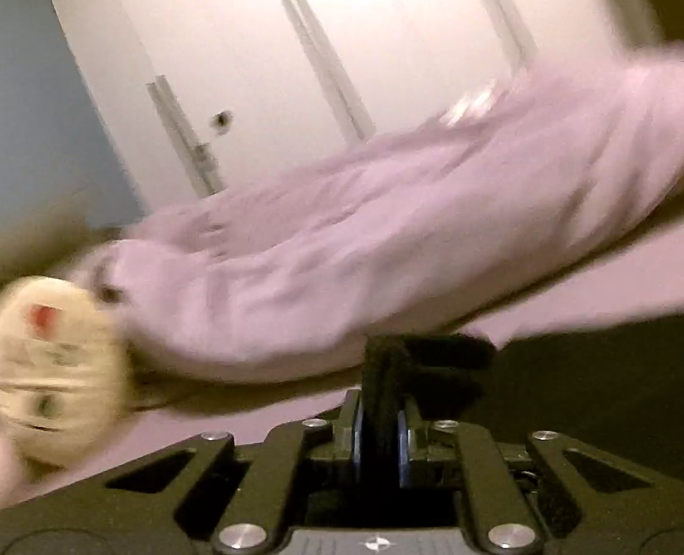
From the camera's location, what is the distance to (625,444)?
0.194 meters

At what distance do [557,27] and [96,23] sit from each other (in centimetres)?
234.4

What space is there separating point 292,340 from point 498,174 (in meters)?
0.259

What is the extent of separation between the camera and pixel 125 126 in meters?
2.195

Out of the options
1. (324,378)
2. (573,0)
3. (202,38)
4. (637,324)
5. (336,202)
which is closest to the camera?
(637,324)

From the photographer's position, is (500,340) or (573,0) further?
(573,0)

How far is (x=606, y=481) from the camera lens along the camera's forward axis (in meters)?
0.067

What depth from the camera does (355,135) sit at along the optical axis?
2.012 metres

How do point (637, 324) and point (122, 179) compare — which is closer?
point (637, 324)

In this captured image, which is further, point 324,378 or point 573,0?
point 573,0

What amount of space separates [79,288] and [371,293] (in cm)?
50.0

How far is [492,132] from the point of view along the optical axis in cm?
74.5

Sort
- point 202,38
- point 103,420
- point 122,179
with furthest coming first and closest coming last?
1. point 122,179
2. point 202,38
3. point 103,420

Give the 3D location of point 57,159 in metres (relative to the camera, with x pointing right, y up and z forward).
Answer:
(-1.412, 0.590, 1.874)

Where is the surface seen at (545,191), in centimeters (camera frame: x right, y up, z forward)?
(18.6, 8.1, 38.5)

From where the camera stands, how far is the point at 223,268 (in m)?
0.577

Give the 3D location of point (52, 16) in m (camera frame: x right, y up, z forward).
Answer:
(-1.716, 1.523, 1.926)

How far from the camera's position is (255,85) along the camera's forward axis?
199.6 cm

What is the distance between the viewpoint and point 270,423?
43.1 cm

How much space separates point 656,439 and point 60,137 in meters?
2.489

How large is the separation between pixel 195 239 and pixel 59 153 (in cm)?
142.0

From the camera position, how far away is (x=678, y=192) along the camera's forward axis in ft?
1.202

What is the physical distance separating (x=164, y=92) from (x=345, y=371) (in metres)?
2.142
